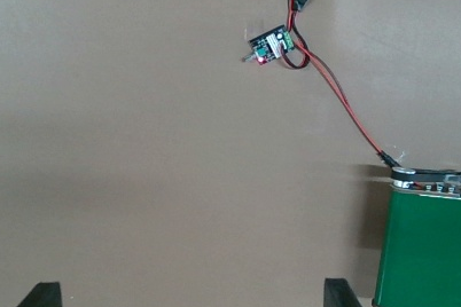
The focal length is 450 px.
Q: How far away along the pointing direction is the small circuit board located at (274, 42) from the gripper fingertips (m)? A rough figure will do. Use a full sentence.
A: Counting only the direction the gripper points, the small circuit board located at (274, 42) is ahead of the jaw tips by 0.42 meters.
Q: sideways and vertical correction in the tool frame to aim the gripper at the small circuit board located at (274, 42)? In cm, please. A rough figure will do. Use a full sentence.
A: The in-plane displacement from the gripper axis to the small circuit board located at (274, 42) amounts to 7 centimeters right and 13 centimeters up.
